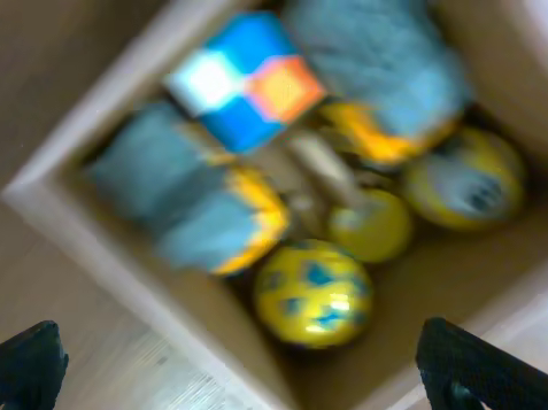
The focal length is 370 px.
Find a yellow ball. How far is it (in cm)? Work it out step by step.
Location: (314, 293)
Edges: (268, 262), (359, 331)
Size in the image = sqrt((359 - 268)**2 + (331 - 262)**2) = 114 px
Real size ~ 6.3 cm
Distance from the camera = focal length * real size / size in the image = 370 * 6.3 / 114 = 20.4 cm
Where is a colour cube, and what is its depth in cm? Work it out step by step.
Location: (245, 85)
Edges: (202, 123), (293, 45)
Size in the image = sqrt((293 - 202)**2 + (123 - 45)**2) = 120 px
Real size ~ 5.7 cm
Distance from the camera = focal length * real size / size in the image = 370 * 5.7 / 120 = 17.6 cm
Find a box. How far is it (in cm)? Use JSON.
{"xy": [492, 279], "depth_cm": 18.3}
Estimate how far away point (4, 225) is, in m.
0.253
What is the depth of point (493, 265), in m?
0.189
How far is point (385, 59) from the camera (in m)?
0.160
